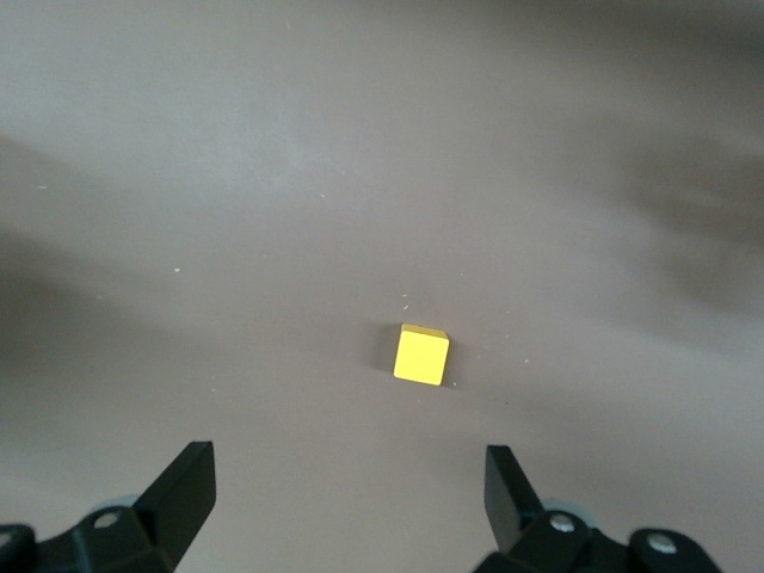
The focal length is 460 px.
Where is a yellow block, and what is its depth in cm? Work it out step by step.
Location: (423, 346)
Edges: (416, 381), (426, 329)
Apparent size = sqrt((426 - 416)^2 + (381 - 329)^2) = 53 px
Actual size: about 5.7 cm
Depth = focal length * actual size / apparent size = 460 * 5.7 / 53 = 49.5 cm
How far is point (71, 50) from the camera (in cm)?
52.3
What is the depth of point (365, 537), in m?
0.546
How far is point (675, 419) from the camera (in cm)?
50.9
